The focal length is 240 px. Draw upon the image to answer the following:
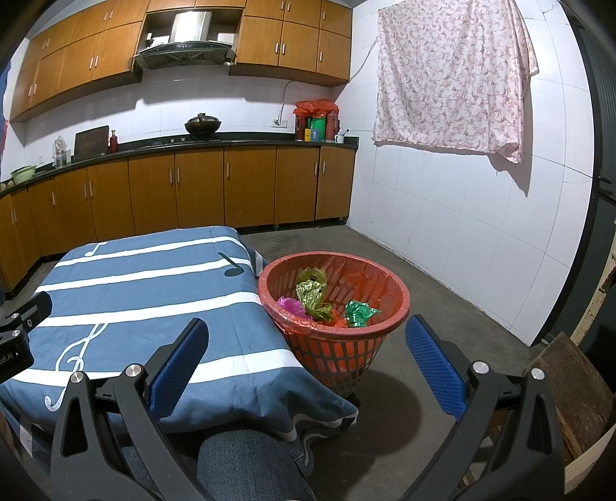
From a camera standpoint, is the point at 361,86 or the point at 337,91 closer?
the point at 361,86

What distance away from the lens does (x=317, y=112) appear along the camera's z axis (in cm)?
202.5

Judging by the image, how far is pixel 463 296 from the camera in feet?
4.028

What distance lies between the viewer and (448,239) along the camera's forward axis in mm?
1307

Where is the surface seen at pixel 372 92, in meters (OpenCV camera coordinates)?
(0.553, -1.358, 1.664)

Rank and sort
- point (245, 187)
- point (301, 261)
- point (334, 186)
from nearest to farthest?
point (301, 261) → point (245, 187) → point (334, 186)

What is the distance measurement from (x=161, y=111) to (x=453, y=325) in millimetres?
2731

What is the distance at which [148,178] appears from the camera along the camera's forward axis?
1381 millimetres

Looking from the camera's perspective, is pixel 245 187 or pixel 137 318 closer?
pixel 137 318

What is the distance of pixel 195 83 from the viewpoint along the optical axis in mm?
1625

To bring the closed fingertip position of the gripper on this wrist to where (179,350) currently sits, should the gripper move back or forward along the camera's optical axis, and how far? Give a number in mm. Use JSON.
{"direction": "back", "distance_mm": 50}

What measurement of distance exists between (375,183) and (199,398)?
1.936 metres

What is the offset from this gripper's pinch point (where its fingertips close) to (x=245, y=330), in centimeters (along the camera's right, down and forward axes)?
(-8.4, 6.9, 16.8)

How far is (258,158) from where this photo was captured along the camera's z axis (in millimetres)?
1700

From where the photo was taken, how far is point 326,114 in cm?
206.3

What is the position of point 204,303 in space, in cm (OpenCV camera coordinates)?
(-16.2, 8.3, 34.3)

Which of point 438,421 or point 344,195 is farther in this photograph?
point 344,195

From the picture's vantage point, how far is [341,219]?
2.333m

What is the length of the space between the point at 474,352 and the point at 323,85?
2.636m

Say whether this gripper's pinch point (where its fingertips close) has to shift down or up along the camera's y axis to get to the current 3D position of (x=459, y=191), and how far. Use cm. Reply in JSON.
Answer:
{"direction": "up", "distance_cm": 38.7}

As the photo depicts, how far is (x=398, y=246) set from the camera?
1739 mm

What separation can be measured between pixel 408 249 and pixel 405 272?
20.9cm

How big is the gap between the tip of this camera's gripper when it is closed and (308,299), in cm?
37.7

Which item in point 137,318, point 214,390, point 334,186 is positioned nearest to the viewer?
point 214,390

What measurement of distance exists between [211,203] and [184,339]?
5.857ft

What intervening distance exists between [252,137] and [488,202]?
204.9 centimetres

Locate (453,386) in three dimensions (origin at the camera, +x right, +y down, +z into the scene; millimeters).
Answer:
(52, 48, 62)
